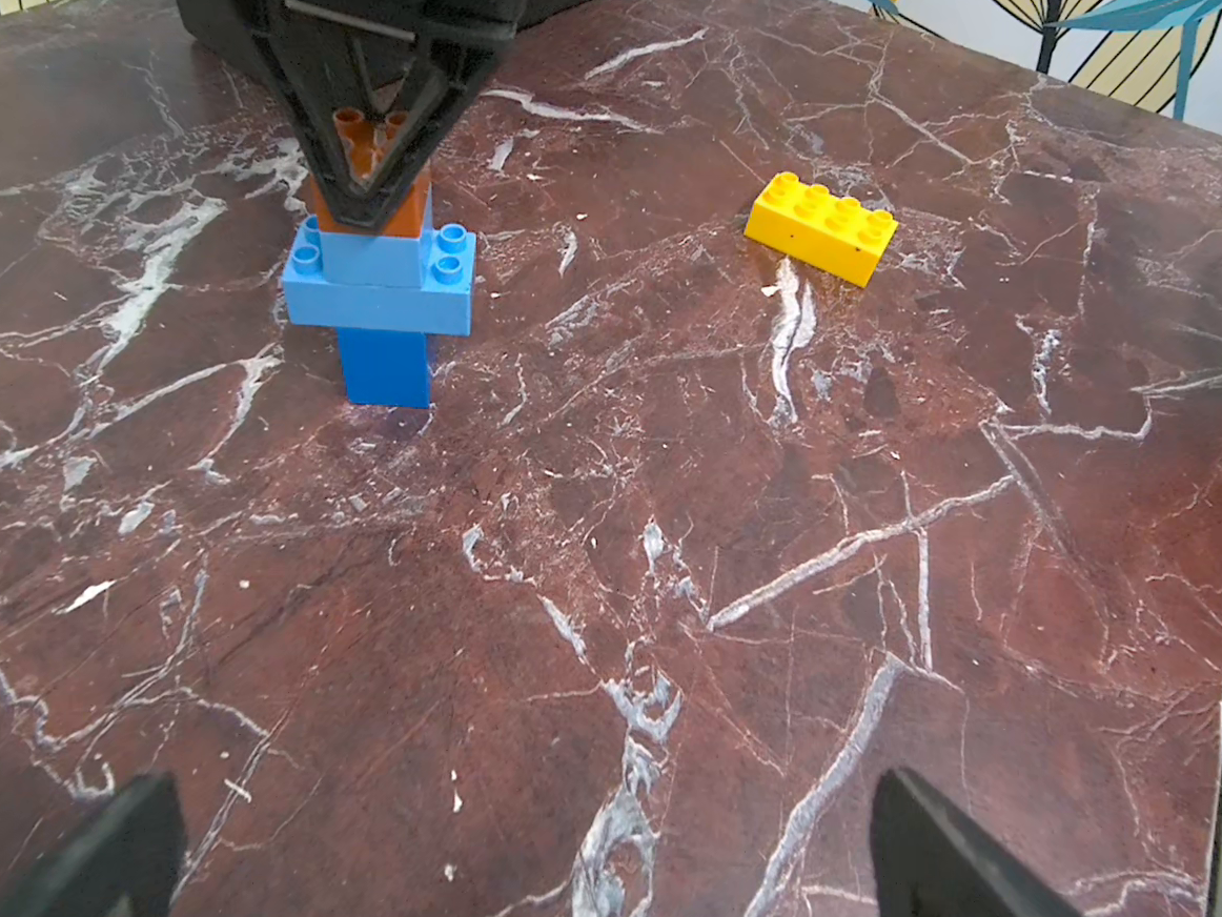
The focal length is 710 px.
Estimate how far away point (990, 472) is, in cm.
27.8
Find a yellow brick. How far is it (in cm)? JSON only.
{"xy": [811, 223], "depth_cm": 34.5}
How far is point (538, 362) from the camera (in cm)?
30.0
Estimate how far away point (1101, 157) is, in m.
0.442
